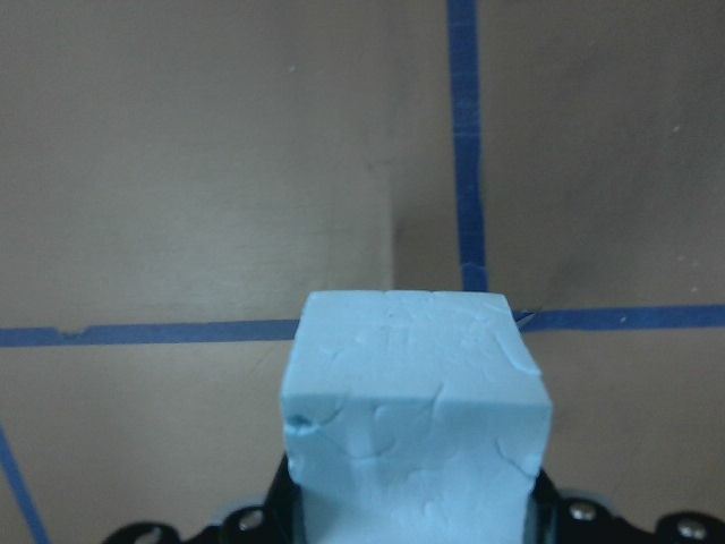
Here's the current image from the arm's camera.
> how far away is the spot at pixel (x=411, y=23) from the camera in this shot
approximately 195 millimeters
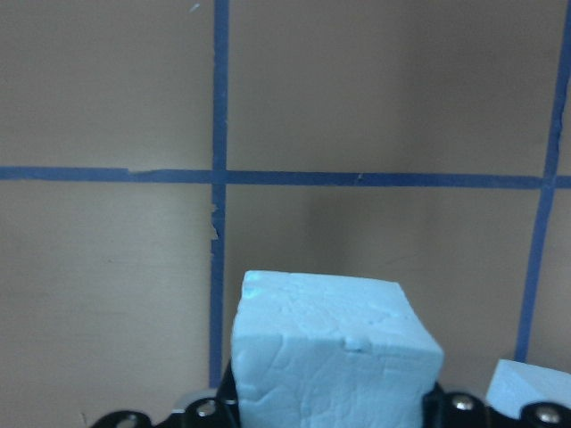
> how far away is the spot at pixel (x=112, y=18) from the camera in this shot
approximately 275 millimeters
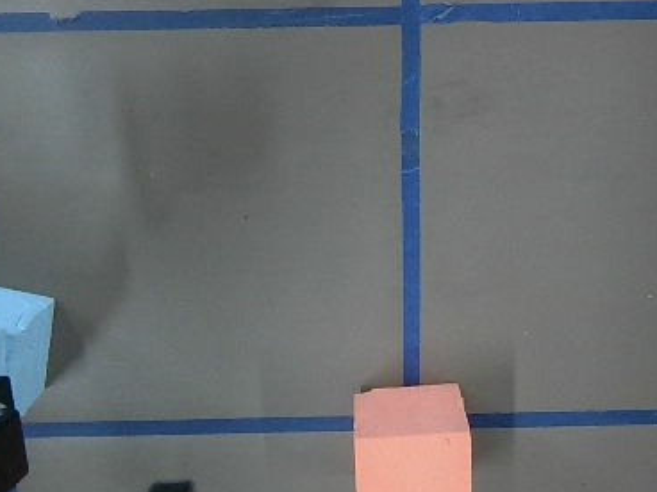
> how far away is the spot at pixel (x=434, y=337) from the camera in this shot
approximately 487 millimeters
